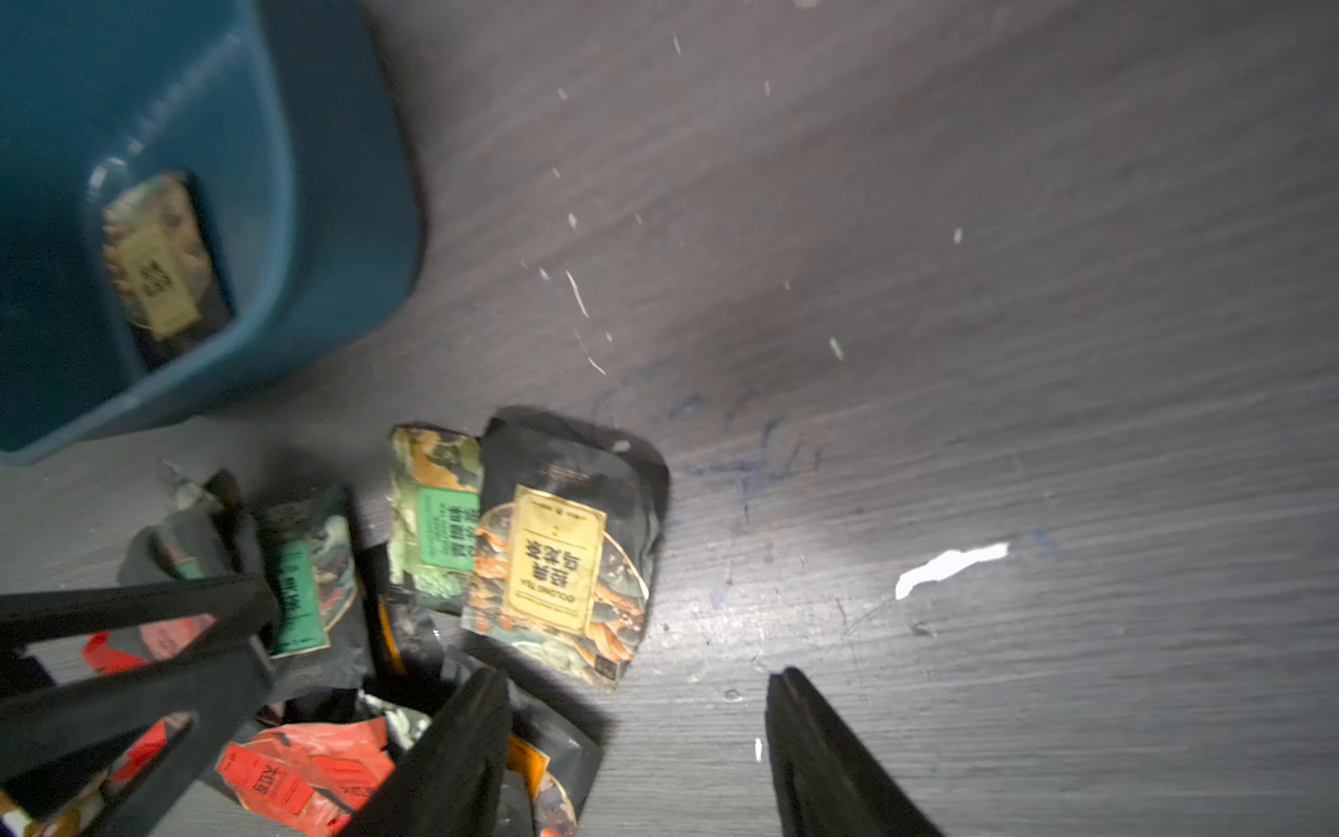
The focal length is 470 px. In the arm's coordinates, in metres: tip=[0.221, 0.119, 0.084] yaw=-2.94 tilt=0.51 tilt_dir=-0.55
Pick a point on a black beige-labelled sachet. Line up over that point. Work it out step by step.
Black beige-labelled sachet: at (559, 559)
Spot straight below the gripper: (735, 548)
Gap right in the picture ≈ -0.068 m
Gap up in the picture ≈ -0.012 m
Picture right, in the arm's axes = (cos(yaw), sin(yaw)) = (cos(-2.94), sin(-2.94)) = (-0.980, -0.200)
Picture up, in the arm's axes = (-sin(yaw), cos(yaw)) = (0.200, -0.980)
Move = gap right × picture right + gap up × picture up = -0.068 × (-0.980, -0.200) + (-0.012) × (0.200, -0.980) = (0.064, 0.025) m
Goal = tip + move = (0.221, 0.119) + (0.064, 0.025) = (0.285, 0.144) m
Length of the move = √(0.064² + 0.025²) = 0.069 m
Lined up before moving (within 0.02 m)? 0.069 ≥ 0.02, so no
